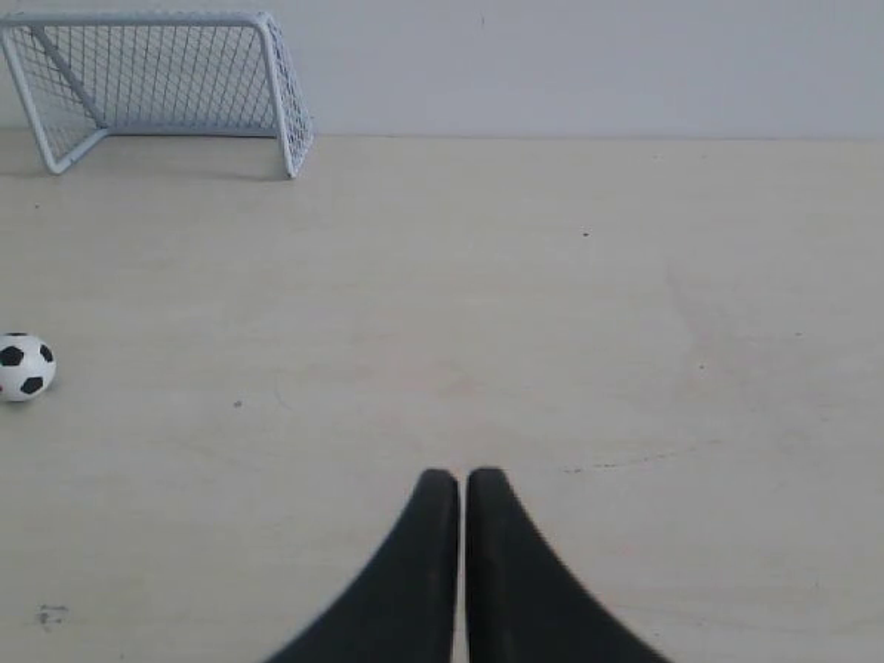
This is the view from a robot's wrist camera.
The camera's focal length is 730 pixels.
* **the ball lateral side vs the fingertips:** left
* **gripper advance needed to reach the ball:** 9.6 inches
